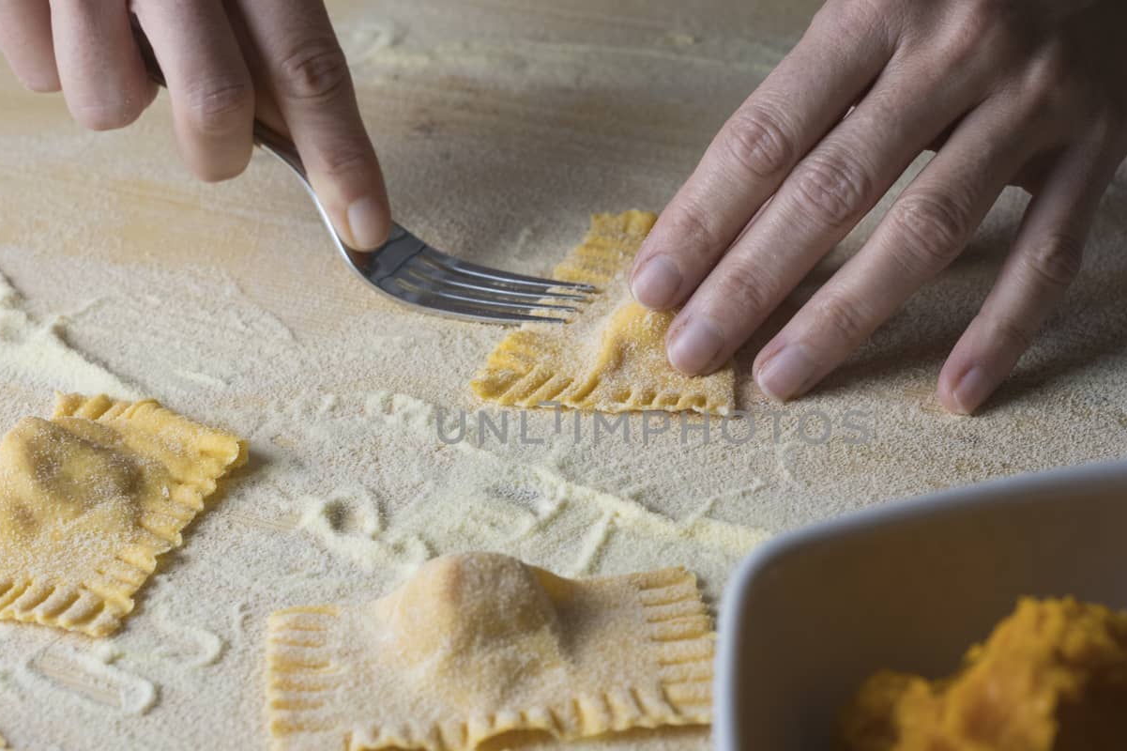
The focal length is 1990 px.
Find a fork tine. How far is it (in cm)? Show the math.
Location: (476, 298)
Opposite edges: (394, 274), (574, 313)
Size in pixels = sqrt((574 - 394)^2 + (313 - 274)^2) = 184 px
Actual size: about 4.1 cm
Depth = focal length * actual size / size in pixels = 1990 * 4.1 / 184 = 44.3 cm
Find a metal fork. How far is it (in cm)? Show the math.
Location: (421, 260)
Opposite edges: (133, 30), (566, 319)
Size in pixels = sqrt((566 - 133)^2 + (319 - 30)^2) = 521 px
Actual size: about 11.7 cm
Depth = focal length * actual size / size in pixels = 1990 * 11.7 / 521 = 44.7 cm
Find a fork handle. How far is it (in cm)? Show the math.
Location: (273, 147)
Opposite edges: (131, 24), (369, 252)
Size in pixels = sqrt((369 - 131)^2 + (252 - 24)^2) = 330 px
Actual size: about 7.5 cm
Depth = focal length * actual size / size in pixels = 1990 * 7.5 / 330 = 45.2 cm
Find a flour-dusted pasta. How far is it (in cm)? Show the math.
Location: (486, 662)
Opposite edges: (270, 689), (711, 635)
Size in pixels = sqrt((711 - 270)^2 + (689 - 635)^2) = 444 px
Actual size: about 7.9 cm
Depth = focal length * actual size / size in pixels = 1990 * 7.9 / 444 = 35.4 cm
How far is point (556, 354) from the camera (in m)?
0.427
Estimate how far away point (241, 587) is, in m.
0.378
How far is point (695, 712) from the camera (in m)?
0.349
